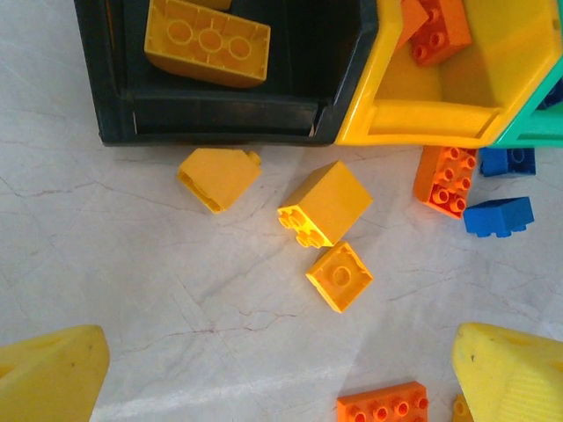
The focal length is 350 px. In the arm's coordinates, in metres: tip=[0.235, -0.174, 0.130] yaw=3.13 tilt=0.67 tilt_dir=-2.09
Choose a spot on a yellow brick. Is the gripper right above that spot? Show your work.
Yellow brick: at (208, 40)
Going straight down, the gripper lands at: (206, 295)
Gap right in the image ≈ -0.008 m
Gap up in the image ≈ 0.136 m
Image right, in the arm's axes = (cos(yaw), sin(yaw)) = (cos(3.13), sin(3.13)) = (-1.000, 0.012)
Image up, in the arm's axes = (-sin(yaw), cos(yaw)) = (-0.012, -1.000)
Move = gap right · image right + gap up · image up = -0.008 · (-1.000, 0.012) + 0.136 · (-0.012, -1.000) = (0.006, -0.136) m
Target = tip + move = (0.235, -0.174) + (0.006, -0.136) = (0.241, -0.310) m
Distance to move = √(0.006² + (-0.136)²) = 0.136 m
Lined up (within 0.02 m)? 0.136 ≥ 0.02, so no
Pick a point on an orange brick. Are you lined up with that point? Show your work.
Orange brick: at (449, 180)
Going straight down, the gripper lands at: (206, 295)
Gap right in the image ≈ 0.155 m
Gap up in the image ≈ 0.072 m
Image right, in the arm's axes = (cos(yaw), sin(yaw)) = (cos(3.13), sin(3.13)) = (-1.000, 0.012)
Image up, in the arm's axes = (-sin(yaw), cos(yaw)) = (-0.012, -1.000)
Move = gap right · image right + gap up · image up = 0.155 · (-1.000, 0.012) + 0.072 · (-0.012, -1.000) = (-0.156, -0.070) m
Target = tip + move = (0.235, -0.174) + (-0.156, -0.070) = (0.079, -0.244) m
Distance to move = √((-0.156)² + (-0.070)²) = 0.171 m
Lined up (within 0.02 m)? 0.171 ≥ 0.02, so no
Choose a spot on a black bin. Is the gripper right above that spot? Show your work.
Black bin: at (220, 119)
Going straight down, the gripper lands at: (206, 295)
Gap right in the image ≈ -0.002 m
Gap up in the image ≈ 0.088 m
Image right, in the arm's axes = (cos(yaw), sin(yaw)) = (cos(3.13), sin(3.13)) = (-1.000, 0.012)
Image up, in the arm's axes = (-sin(yaw), cos(yaw)) = (-0.012, -1.000)
Move = gap right · image right + gap up · image up = -0.002 · (-1.000, 0.012) + 0.088 · (-0.012, -1.000) = (0.001, -0.088) m
Target = tip + move = (0.235, -0.174) + (0.001, -0.088) = (0.236, -0.262) m
Distance to move = √(0.001² + (-0.088)²) = 0.088 m
Lined up (within 0.02 m)? 0.088 ≥ 0.02, so no
